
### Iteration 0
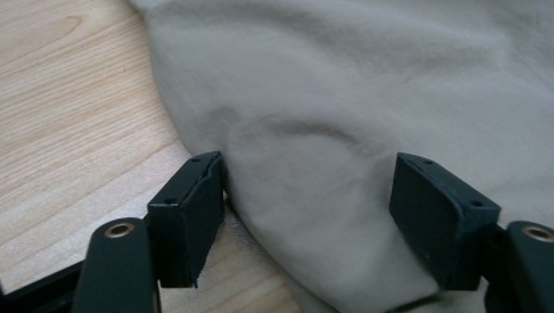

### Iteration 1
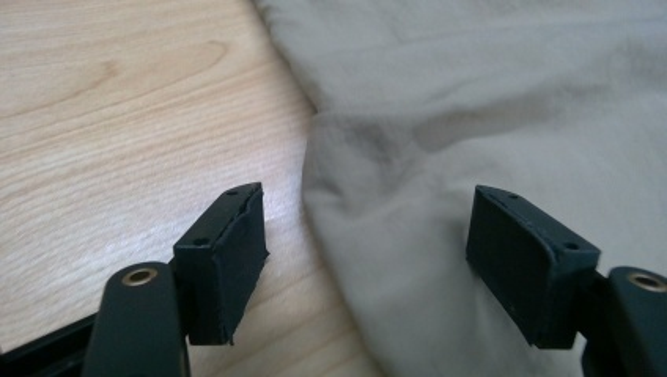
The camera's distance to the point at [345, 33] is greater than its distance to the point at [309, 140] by 2.5 cm.
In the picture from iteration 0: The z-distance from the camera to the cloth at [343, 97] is 10.8 cm.
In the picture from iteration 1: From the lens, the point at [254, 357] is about 9.4 cm away.
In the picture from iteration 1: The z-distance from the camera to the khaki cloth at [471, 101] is 12.3 cm.
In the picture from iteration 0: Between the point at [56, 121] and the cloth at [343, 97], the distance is 12.1 cm.
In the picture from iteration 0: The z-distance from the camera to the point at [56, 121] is 12.3 cm.
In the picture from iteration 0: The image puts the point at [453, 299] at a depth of 7.9 cm.
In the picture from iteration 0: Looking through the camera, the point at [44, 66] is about 13.6 cm away.
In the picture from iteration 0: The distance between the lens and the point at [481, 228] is 6.4 cm.
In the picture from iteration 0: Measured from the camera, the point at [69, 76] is 13.4 cm away.
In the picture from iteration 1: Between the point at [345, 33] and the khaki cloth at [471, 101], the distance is 5.7 cm.
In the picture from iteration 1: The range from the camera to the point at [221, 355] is 9.3 cm.
